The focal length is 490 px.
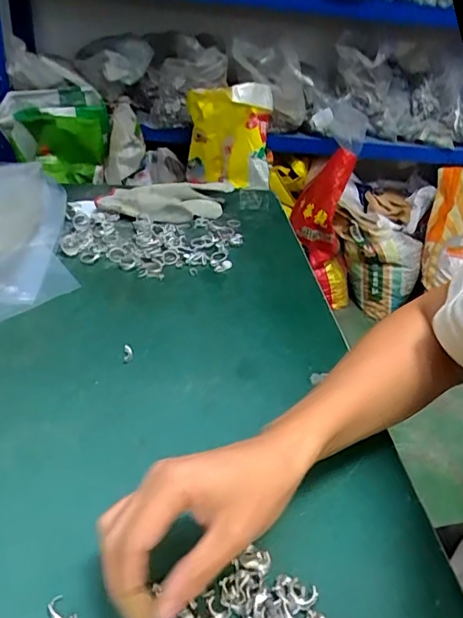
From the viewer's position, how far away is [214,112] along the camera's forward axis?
1.517m

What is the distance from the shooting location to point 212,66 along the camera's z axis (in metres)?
1.598

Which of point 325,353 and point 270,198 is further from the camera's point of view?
point 270,198

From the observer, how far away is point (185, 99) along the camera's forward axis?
5.406 feet

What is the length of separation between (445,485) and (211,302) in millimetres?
1074

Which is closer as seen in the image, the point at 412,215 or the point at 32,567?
the point at 32,567

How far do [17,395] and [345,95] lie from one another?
169.1cm

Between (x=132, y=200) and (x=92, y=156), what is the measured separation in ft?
3.751

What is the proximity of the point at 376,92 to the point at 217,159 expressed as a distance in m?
0.670

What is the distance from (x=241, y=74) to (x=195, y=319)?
145.2 cm

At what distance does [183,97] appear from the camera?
164.4 centimetres

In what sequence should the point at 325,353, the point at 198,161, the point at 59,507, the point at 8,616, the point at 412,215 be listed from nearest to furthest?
the point at 8,616 < the point at 59,507 < the point at 325,353 < the point at 198,161 < the point at 412,215

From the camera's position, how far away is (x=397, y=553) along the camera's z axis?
1.082 feet

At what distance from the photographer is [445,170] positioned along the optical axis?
1.817m

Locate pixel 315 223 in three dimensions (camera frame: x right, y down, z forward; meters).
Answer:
(0.303, -0.306, 1.741)

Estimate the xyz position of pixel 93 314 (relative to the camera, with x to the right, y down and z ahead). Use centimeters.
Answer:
(-14.9, 0.6, 52.2)

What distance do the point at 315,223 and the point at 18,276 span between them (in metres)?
1.336

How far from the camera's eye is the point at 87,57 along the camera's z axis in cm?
182.5

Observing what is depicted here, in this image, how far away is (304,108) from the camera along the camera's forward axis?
5.846ft

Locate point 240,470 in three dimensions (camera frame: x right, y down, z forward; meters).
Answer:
(0.005, 0.089, 0.268)

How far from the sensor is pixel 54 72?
5.677ft

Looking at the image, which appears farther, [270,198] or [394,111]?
[394,111]

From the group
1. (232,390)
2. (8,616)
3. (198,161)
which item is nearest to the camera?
(8,616)
